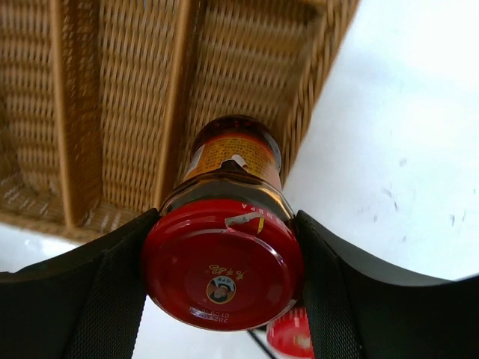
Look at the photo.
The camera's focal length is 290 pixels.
When the red cap near (x=221, y=261) and the wicker tray are compared by distance to the camera, the closer is the red cap.
The width across the red cap near (x=221, y=261) works out to 6.0 centimetres.
